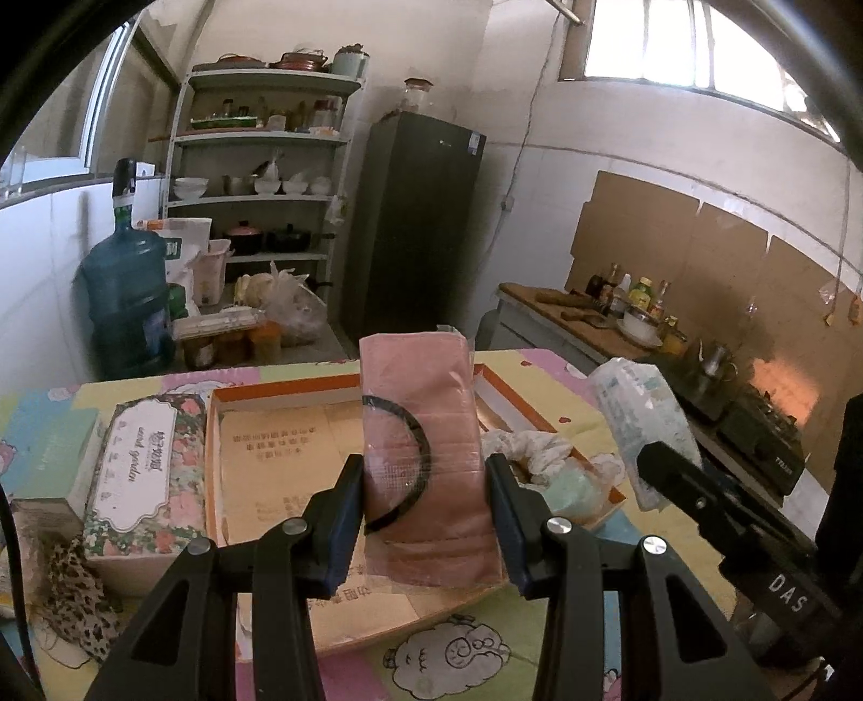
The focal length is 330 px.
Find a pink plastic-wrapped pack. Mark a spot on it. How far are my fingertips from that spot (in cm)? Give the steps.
Where the fingertips would meet: at (427, 463), depth ≈ 13.1 cm
Pink plastic-wrapped pack: at (430, 531), depth ≈ 10.0 cm
Forward = object depth − fingertip depth = 10.0 − 13.1 = -3.1 cm
Right of the fingertips ≈ 0.1 cm
Down from the fingertips ≈ 1.6 cm
Total distance = √(forward² + right² + down²) = √((-3.1)² + 0.1² + 1.6²) = 3.5 cm
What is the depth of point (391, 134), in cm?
141.0
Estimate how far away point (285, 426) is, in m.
0.276
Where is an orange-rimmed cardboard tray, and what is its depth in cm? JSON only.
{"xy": [280, 441], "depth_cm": 25.8}
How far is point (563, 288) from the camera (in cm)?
156.2
